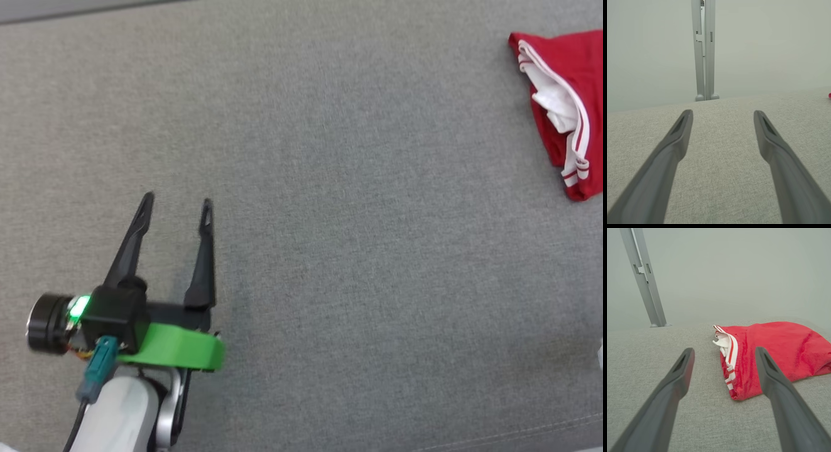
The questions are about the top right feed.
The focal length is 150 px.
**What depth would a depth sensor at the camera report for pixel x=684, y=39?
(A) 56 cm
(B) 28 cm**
A

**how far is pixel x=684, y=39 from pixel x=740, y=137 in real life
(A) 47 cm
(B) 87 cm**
A

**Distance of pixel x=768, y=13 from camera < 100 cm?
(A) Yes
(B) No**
A

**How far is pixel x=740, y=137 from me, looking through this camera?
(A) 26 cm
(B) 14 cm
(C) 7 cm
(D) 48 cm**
A

